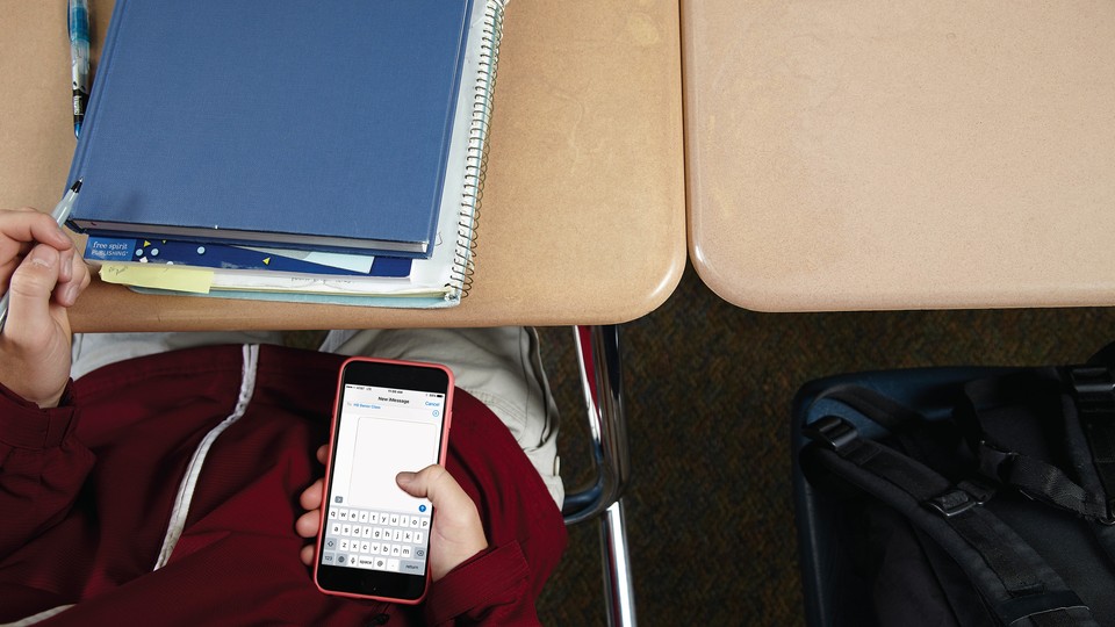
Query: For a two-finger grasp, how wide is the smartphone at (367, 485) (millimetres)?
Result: 68 millimeters
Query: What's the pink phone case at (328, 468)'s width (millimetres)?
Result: 69 millimeters
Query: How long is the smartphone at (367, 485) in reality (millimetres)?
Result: 136 millimeters
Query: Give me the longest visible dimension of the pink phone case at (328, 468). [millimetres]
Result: 140 millimeters
